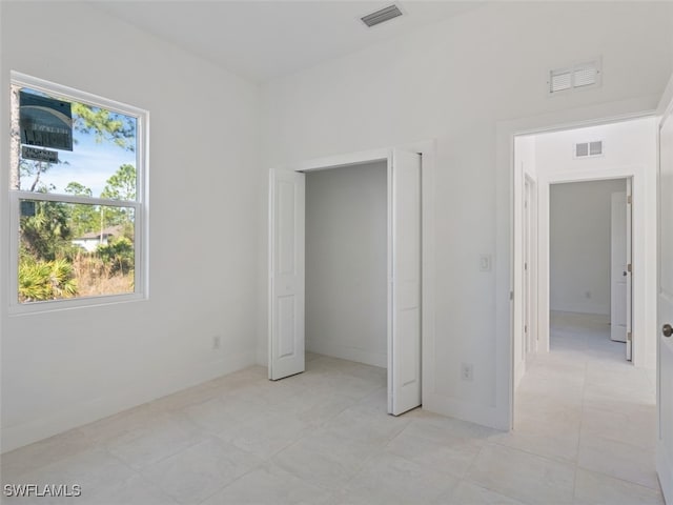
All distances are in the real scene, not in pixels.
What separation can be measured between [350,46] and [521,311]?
3059 mm

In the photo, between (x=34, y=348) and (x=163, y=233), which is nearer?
(x=34, y=348)

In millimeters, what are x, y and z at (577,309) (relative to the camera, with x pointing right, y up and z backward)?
(4901, -1164, -7617)

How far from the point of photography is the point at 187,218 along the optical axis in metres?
3.61

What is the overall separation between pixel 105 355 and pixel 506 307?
10.2 feet

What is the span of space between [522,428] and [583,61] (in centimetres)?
258

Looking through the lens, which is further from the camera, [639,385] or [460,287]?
[639,385]

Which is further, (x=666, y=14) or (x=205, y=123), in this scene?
(x=205, y=123)

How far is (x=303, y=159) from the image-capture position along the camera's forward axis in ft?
12.9

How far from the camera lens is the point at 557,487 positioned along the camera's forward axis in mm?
2078

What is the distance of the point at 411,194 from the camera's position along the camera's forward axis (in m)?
3.05

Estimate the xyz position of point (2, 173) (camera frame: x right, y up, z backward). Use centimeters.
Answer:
(-218, 52, -245)

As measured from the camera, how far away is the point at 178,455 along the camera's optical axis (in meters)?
2.42

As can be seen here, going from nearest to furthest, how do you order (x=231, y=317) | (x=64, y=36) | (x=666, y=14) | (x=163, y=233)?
(x=666, y=14)
(x=64, y=36)
(x=163, y=233)
(x=231, y=317)

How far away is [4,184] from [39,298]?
2.64 feet

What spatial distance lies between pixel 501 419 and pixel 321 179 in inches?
125

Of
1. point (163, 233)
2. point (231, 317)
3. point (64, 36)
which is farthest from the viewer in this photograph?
point (231, 317)

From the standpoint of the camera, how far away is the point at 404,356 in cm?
301

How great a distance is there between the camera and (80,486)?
210 cm

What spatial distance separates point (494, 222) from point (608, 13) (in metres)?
1.47

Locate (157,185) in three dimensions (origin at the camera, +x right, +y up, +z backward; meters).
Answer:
(-1.61, 0.60, -3.36)

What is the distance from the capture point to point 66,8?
2730 mm

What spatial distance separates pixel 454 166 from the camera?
2.97 m
